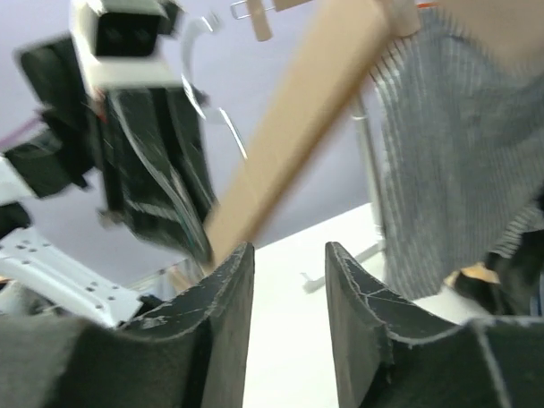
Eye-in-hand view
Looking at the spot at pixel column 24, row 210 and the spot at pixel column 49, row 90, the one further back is the spot at pixel column 24, row 210.
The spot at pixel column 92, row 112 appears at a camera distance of 25.9cm.
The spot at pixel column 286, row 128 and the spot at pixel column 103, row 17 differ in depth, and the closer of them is the spot at pixel column 286, row 128.
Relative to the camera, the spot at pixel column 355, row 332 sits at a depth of 8.4cm.
